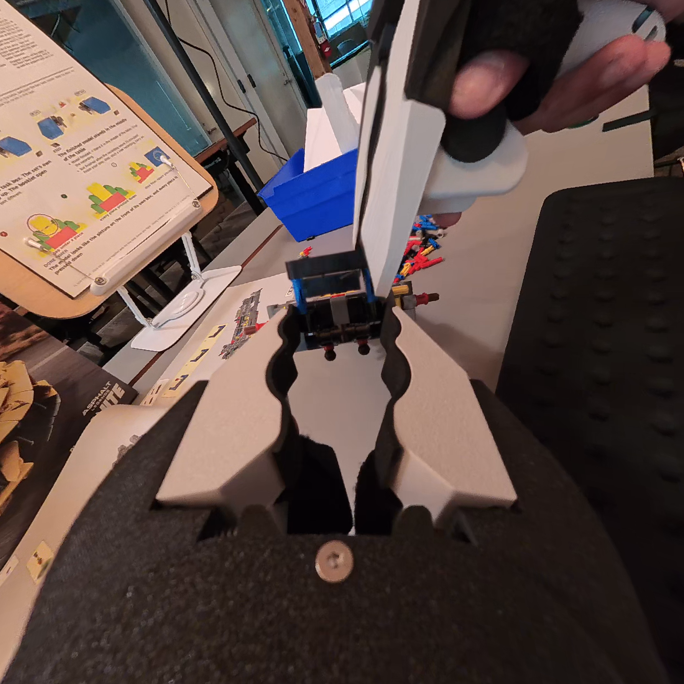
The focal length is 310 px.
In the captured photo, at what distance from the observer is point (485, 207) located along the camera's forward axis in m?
0.373

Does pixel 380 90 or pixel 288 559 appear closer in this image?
pixel 288 559

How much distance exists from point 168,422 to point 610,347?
0.735ft

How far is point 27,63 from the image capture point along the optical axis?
431mm

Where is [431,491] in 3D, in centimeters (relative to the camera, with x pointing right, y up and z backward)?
(1.9, -3.2, -6.5)

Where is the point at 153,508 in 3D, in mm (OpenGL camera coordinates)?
(-37, -33, -60)

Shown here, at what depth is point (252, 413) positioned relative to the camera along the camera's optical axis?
81 mm

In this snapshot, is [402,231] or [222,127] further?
[222,127]

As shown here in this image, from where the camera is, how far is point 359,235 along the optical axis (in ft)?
0.442

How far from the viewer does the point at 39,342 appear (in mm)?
360

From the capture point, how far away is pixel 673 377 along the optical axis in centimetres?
15.6

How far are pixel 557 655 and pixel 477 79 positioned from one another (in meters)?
0.137

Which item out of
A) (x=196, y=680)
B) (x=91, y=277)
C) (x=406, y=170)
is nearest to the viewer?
(x=196, y=680)

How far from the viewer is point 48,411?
0.356m

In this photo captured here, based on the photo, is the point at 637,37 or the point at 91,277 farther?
the point at 91,277

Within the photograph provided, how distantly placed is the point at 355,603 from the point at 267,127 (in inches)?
231.92

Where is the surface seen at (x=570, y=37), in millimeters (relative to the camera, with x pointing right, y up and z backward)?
(70, 93, -96)

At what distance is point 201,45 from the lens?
3957 mm

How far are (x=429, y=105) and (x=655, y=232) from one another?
0.231 m

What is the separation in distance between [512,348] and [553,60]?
0.504 feet

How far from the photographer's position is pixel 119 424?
13.66 inches

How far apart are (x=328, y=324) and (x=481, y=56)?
0.102m

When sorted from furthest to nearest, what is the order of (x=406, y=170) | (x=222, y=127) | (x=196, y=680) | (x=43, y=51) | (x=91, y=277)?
(x=222, y=127), (x=43, y=51), (x=91, y=277), (x=406, y=170), (x=196, y=680)
